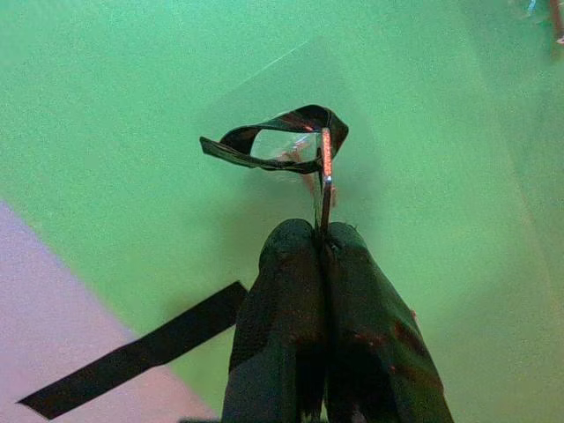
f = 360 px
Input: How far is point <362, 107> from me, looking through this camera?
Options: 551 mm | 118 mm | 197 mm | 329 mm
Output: 118 mm
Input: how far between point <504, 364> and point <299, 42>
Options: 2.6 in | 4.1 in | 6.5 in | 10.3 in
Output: 6.5 in
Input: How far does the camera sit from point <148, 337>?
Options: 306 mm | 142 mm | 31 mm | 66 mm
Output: 142 mm
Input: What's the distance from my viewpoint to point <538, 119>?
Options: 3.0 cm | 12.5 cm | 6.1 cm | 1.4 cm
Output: 12.5 cm
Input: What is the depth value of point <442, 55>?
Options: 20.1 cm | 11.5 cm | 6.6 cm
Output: 11.5 cm
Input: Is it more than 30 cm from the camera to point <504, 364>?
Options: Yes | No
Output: No
